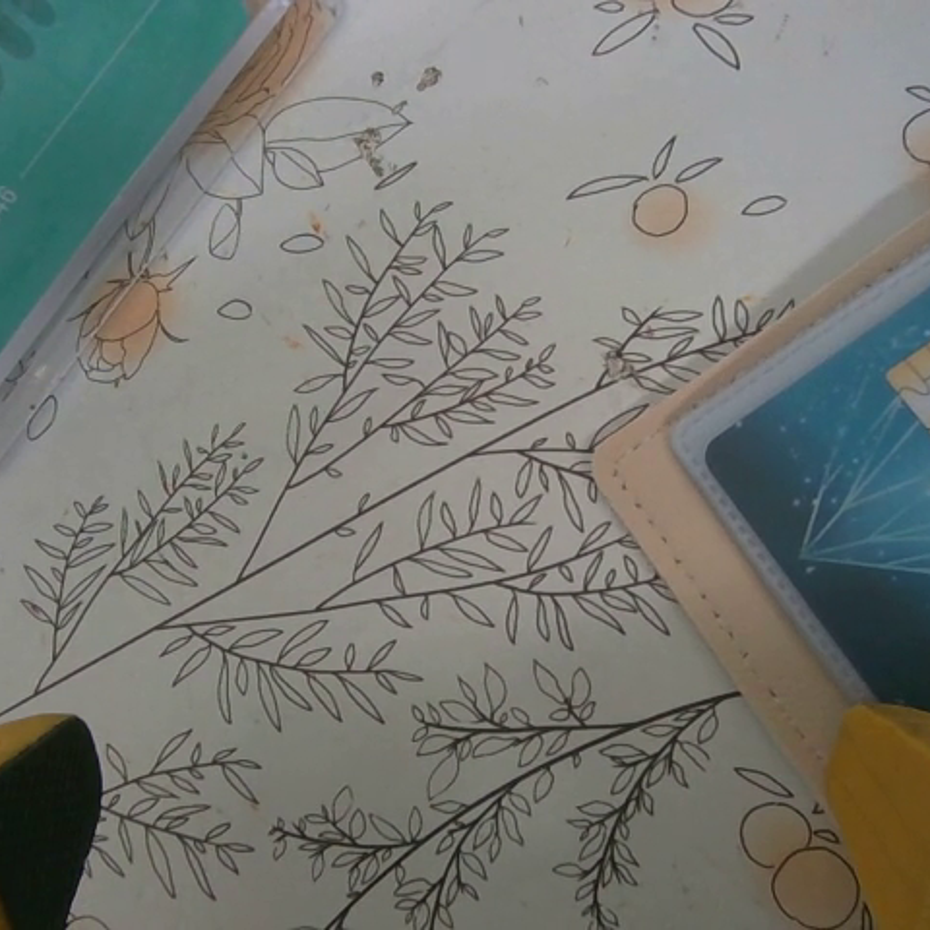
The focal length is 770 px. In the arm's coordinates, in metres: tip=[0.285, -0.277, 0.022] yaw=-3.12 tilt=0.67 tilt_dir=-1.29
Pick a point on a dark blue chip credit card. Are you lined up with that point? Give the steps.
Dark blue chip credit card: at (921, 508)
Going straight down, the gripper lands at: (484, 732)
Gap right in the picture ≈ 0.057 m
Gap up in the picture ≈ 0.028 m
Picture right, in the arm's axes = (cos(yaw), sin(yaw)) = (cos(-3.12), sin(-3.12)) = (-1.000, -0.022)
Picture up, in the arm's axes = (-sin(yaw), cos(yaw)) = (0.022, -1.000)
Move = gap right × picture right + gap up × picture up = 0.057 × (-1.000, -0.022) + 0.028 × (0.022, -1.000) = (-0.056, -0.029) m
New position = tip + move = (0.285, -0.277) + (-0.056, -0.029) = (0.229, -0.306) m
Distance to move = √((-0.056)² + (-0.029)²) = 0.063 m
Lined up (within 0.02 m)? 0.063 ≥ 0.02, so no
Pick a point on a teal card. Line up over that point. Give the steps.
Teal card: at (12, 175)
Going straight down, the gripper lands at: (484, 732)
Gap right in the picture ≈ -0.068 m
Gap up in the picture ≈ 0.083 m
Picture right, in the arm's axes = (cos(yaw), sin(yaw)) = (cos(-3.12), sin(-3.12)) = (-1.000, -0.022)
Picture up, in the arm's axes = (-sin(yaw), cos(yaw)) = (0.022, -1.000)
Move = gap right × picture right + gap up × picture up = -0.068 × (-1.000, -0.022) + 0.083 × (0.022, -1.000) = (0.070, -0.082) m
New position = tip + move = (0.285, -0.277) + (0.070, -0.082) = (0.355, -0.359) m
Distance to move = √(0.070² + (-0.082)²) = 0.108 m
Lined up already (within 0.02 m)? 0.108 ≥ 0.02, so no
